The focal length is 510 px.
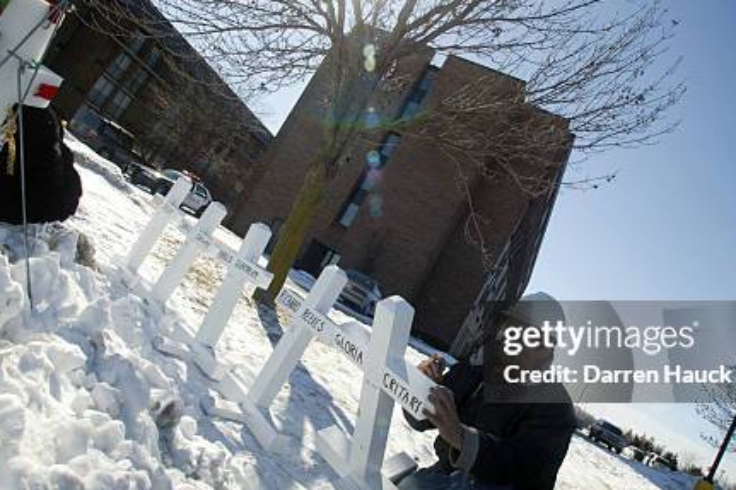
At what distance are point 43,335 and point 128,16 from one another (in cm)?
625

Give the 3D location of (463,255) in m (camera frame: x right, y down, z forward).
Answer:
(4.62, 0.47, 24.04)

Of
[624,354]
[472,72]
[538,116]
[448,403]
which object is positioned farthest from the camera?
[472,72]

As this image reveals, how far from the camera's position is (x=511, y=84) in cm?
790

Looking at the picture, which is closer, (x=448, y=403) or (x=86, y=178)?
(x=448, y=403)

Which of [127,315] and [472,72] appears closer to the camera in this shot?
[127,315]

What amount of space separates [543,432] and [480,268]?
70.8ft

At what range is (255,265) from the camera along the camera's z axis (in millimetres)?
3886

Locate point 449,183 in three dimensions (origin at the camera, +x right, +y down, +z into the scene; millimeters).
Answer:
(3984, -2979, 24143)

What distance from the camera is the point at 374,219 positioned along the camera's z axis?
24645 millimetres

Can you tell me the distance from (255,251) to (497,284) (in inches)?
918

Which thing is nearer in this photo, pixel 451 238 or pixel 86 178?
pixel 86 178

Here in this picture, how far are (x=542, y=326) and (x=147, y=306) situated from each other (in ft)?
9.50

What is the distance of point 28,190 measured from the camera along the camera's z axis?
290 cm

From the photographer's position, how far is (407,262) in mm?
23817

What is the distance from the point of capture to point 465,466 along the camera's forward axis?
7.45ft

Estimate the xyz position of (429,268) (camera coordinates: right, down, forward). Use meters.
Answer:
(2.95, 1.11, 23.89)

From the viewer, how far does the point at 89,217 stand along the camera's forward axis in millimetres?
5209

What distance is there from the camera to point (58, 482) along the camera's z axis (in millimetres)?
1565

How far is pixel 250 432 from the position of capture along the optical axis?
3.09m

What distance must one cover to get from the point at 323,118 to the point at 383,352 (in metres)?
6.35

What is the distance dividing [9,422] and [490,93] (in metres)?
7.55

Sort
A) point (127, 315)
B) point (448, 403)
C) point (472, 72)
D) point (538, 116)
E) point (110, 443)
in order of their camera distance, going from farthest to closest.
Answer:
point (472, 72), point (538, 116), point (127, 315), point (448, 403), point (110, 443)
